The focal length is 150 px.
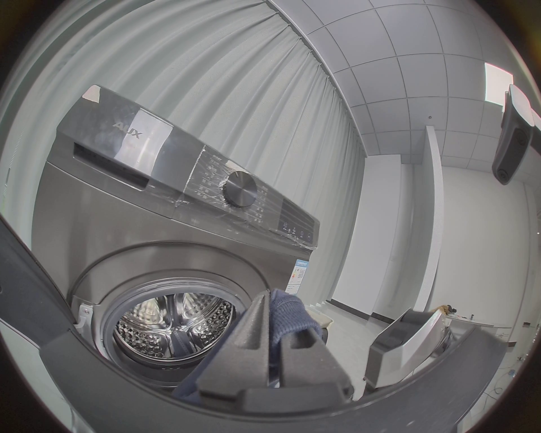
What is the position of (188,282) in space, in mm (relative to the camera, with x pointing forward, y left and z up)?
(213, 137, -111)

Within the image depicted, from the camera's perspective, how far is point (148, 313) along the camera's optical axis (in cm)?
37.8

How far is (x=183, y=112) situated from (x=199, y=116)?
0.293 ft

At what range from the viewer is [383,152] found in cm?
238.7

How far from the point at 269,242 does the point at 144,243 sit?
0.737ft

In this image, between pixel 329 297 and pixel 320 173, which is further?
pixel 329 297

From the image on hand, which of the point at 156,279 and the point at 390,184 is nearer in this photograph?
the point at 156,279

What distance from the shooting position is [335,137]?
1631 millimetres

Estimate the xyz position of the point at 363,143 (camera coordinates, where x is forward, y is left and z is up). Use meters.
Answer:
(2.404, -1.823, 1.417)

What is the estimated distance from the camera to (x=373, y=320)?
5.432ft

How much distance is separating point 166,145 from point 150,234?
124mm

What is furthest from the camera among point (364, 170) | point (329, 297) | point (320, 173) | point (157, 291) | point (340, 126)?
point (364, 170)

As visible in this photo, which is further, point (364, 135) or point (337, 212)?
point (364, 135)

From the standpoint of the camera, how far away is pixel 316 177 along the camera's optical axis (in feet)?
4.552

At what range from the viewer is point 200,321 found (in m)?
0.491

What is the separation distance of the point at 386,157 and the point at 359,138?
712mm

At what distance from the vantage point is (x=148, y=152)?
5.74 inches

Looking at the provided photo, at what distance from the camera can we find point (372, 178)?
2.419 metres

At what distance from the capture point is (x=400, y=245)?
1827 mm

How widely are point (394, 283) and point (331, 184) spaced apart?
186.0 centimetres

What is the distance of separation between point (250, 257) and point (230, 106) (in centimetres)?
90.7

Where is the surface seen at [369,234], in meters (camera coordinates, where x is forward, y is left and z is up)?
(2.112, -1.628, -0.306)

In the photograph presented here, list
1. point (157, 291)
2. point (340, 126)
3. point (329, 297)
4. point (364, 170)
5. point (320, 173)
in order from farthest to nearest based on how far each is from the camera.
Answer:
1. point (364, 170)
2. point (329, 297)
3. point (340, 126)
4. point (320, 173)
5. point (157, 291)
